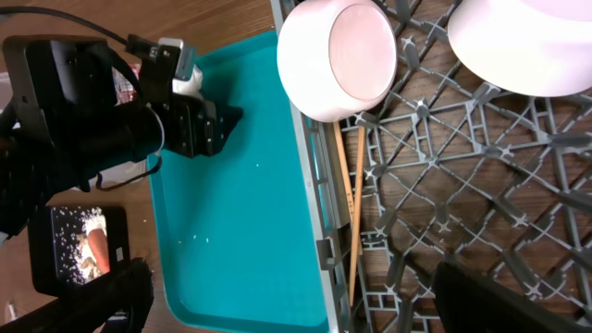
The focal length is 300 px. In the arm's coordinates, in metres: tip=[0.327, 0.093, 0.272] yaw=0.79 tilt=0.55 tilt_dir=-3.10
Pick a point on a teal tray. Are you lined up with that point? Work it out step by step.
Teal tray: pixel (239, 262)
Spot straight below the gripper: (391, 182)
Error right in the image ≈ -0.214 m
Error up in the image ≈ -0.132 m
Image right, in the arm's axes = (cos(yaw), sin(yaw)) = (cos(0.79), sin(0.79)) = (0.704, 0.710)
Image up, in the arm's axes = (-sin(yaw), cos(yaw)) = (-0.710, 0.704)
Move = error right × image right + error up × image up = -0.214 × (0.704, 0.710) + (-0.132) × (-0.710, 0.704) = (-0.057, -0.245) m
Target = tip + move = (0.327, 0.093) + (-0.057, -0.245) = (0.270, -0.152) m
Length of the move = √((-0.057)² + (-0.245)²) = 0.252 m
Lined up (within 0.02 m)? 0.252 ≥ 0.02, so no
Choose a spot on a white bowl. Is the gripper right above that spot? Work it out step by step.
White bowl: pixel (336, 43)
Spot straight below the gripper: (391, 182)
Error right in the image ≈ -0.033 m
Error up in the image ≈ 0.123 m
Image right, in the arm's axes = (cos(yaw), sin(yaw)) = (cos(0.79), sin(0.79)) = (0.704, 0.710)
Image up, in the arm's axes = (-sin(yaw), cos(yaw)) = (-0.710, 0.704)
Move = error right × image right + error up × image up = -0.033 × (0.704, 0.710) + 0.123 × (-0.710, 0.704) = (-0.111, 0.063) m
Target = tip + move = (0.327, 0.093) + (-0.111, 0.063) = (0.216, 0.156) m
Length of the move = √((-0.111)² + 0.063²) = 0.128 m
Lined up (within 0.02 m)? 0.128 ≥ 0.02, so no
